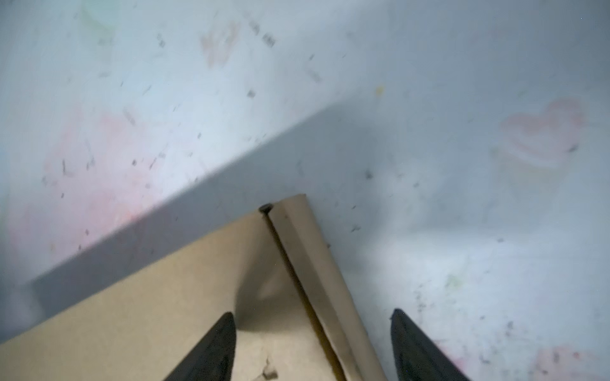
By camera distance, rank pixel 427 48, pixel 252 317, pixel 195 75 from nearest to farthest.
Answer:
pixel 252 317 < pixel 427 48 < pixel 195 75

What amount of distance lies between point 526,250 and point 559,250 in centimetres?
1.5

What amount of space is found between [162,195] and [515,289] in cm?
23.9

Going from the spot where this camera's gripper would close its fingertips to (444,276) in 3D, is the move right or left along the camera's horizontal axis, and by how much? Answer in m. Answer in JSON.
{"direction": "right", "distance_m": 0.081}

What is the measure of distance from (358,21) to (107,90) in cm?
18.9

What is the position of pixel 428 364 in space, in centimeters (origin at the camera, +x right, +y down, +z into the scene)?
(3.6, 4.7, 6.5)

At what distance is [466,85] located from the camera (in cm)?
11.7

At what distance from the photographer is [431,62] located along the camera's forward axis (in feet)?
0.391

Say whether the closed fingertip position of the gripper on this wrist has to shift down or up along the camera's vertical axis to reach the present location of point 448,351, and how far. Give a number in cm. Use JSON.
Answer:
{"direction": "down", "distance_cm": 3.7}

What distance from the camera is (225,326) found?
84mm

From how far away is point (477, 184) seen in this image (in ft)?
0.395

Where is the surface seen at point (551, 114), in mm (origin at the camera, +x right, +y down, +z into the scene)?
(124, -42, 111)

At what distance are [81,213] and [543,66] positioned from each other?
332 mm

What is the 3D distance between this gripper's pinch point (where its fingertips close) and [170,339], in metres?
0.073

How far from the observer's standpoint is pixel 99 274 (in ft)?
0.612

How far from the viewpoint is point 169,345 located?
109 millimetres

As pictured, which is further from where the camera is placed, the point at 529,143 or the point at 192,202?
the point at 192,202

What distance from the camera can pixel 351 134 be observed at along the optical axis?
5.18 inches

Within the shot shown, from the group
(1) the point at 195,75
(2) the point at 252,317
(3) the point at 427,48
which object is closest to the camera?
(2) the point at 252,317

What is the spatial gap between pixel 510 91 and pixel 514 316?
0.385ft

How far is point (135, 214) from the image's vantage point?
6.77 inches

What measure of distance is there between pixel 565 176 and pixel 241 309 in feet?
0.572

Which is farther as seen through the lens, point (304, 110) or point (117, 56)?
point (117, 56)

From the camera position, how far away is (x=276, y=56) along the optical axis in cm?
13.6

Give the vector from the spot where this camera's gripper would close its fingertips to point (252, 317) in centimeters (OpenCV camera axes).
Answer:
(-2.5, -0.2, 0.1)

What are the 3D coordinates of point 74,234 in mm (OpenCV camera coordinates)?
(-207, 28, 188)
